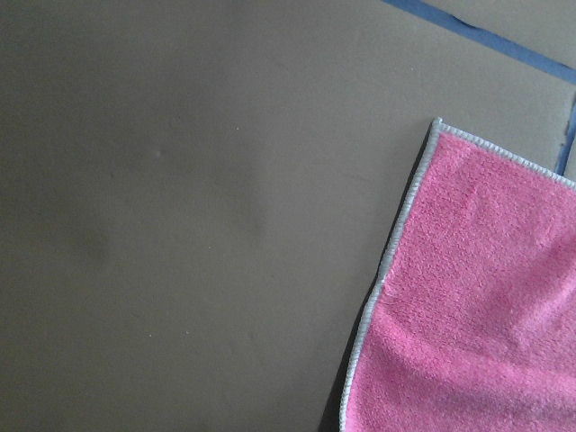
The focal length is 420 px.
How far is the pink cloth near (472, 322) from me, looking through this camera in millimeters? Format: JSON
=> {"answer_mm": 286}
